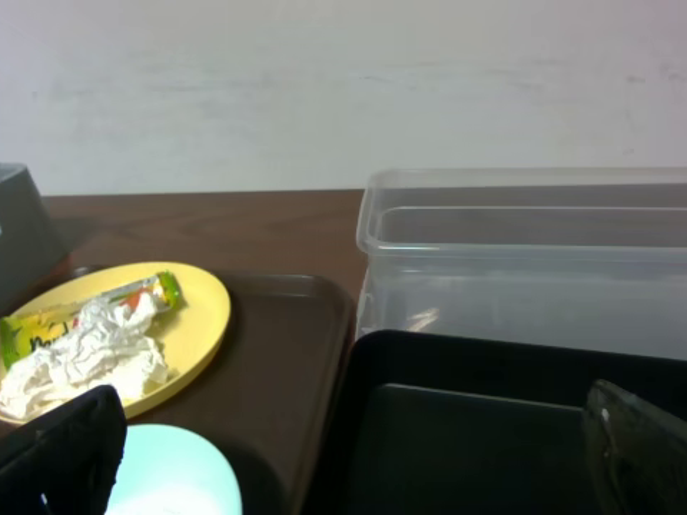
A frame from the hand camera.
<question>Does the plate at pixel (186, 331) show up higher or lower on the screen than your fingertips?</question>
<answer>higher</answer>
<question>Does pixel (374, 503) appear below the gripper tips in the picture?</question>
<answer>yes</answer>
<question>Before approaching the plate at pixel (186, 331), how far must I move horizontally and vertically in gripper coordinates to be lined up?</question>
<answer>5.1 inches left, 5.5 inches down</answer>
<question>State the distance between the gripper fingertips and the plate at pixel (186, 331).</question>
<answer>~12.2 inches</answer>
